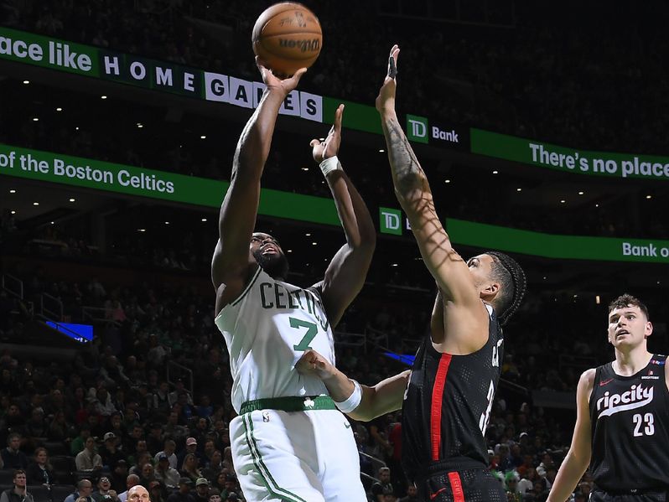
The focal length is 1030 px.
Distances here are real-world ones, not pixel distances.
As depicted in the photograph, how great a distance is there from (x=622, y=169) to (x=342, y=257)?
85.5 feet

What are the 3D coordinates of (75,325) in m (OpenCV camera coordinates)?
(-5.16, 1.48, 20.50)

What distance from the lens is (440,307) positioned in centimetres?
408

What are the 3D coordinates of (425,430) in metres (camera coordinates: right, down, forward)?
(0.35, 0.70, 4.01)

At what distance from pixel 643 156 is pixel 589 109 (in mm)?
3816

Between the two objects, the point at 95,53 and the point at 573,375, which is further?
the point at 573,375

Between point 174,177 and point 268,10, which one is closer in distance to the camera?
point 268,10

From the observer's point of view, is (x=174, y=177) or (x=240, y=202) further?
(x=174, y=177)

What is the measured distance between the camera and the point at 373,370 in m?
22.7

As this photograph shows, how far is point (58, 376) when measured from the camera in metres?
17.1

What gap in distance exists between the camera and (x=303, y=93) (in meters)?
24.8

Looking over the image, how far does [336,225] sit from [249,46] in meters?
5.80

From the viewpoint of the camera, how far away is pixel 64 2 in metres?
24.0

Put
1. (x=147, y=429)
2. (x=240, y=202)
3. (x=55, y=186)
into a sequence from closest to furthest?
(x=240, y=202) < (x=147, y=429) < (x=55, y=186)

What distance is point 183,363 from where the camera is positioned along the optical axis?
20.1 meters

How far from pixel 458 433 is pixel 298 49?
6.65ft

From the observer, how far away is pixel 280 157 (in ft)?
95.6

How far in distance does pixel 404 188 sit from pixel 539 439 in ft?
55.1

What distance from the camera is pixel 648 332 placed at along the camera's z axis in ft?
20.6

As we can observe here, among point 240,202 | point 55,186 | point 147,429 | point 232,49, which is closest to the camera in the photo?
point 240,202

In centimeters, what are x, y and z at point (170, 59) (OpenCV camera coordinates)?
(-378, -443, 2377)

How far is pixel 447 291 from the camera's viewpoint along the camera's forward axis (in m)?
3.97

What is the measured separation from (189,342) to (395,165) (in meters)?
17.5
